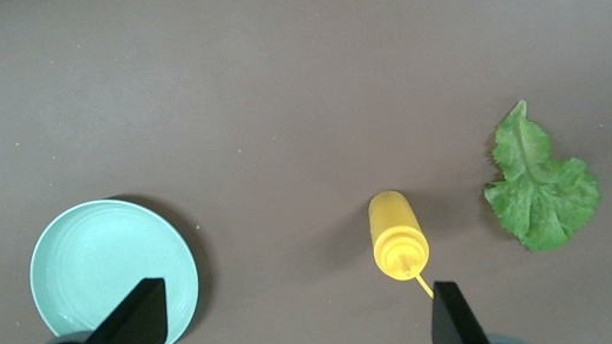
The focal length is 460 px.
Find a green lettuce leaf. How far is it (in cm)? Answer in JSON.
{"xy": [538, 187], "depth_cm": 50.9}
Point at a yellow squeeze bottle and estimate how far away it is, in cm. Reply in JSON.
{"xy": [399, 235], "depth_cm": 38.8}
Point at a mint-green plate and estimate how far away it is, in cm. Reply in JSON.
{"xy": [115, 270], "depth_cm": 54.0}
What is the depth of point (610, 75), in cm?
50.2
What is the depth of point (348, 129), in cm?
51.8
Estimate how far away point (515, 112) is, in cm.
50.7
